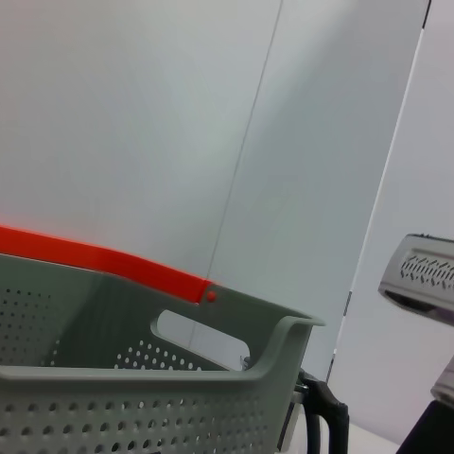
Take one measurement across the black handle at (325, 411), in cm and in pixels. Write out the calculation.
True size ≈ 4.1 cm
Edges: (306, 414), (347, 409)
Size in pixels = √((347 - 306)² + (414 - 409)²) = 41 px
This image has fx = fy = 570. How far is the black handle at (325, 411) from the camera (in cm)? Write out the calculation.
Distance = focal length · true size / size in pixels = 570 · 4.1 / 41 = 57.0 cm
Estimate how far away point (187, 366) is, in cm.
49.7
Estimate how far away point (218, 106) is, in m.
0.65
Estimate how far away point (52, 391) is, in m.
0.24
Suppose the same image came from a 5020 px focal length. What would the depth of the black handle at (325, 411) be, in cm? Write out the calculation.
Distance = focal length · true size / size in pixels = 5020 · 4.1 / 41 = 502.0 cm
